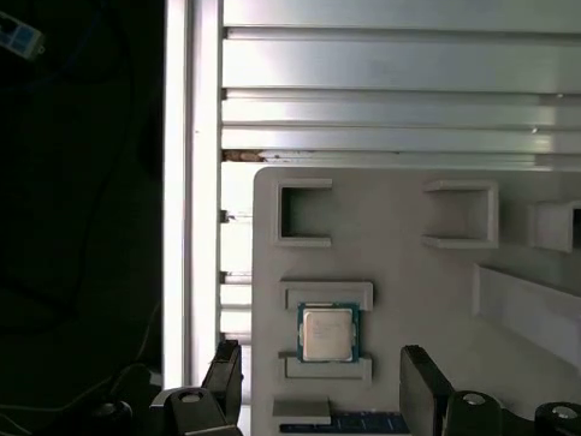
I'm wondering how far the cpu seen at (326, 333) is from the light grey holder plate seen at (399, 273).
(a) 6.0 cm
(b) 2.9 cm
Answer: a
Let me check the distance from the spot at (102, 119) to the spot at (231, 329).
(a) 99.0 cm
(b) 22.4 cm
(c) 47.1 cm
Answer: a
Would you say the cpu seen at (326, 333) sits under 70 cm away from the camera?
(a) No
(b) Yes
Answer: b
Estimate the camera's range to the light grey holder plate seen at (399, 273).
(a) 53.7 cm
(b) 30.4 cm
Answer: b
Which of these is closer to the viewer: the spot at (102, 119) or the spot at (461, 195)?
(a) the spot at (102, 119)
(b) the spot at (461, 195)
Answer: b
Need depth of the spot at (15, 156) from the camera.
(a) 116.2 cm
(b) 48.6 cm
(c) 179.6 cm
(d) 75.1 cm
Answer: a
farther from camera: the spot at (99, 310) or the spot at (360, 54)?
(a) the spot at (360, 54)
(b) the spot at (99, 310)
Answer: b
